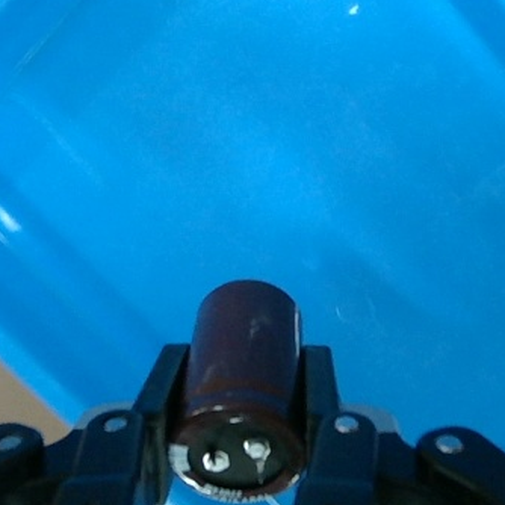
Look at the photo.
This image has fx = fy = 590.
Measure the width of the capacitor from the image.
2.6 cm
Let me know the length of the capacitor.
5.0 cm
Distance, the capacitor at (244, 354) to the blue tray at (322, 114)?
12.0 cm
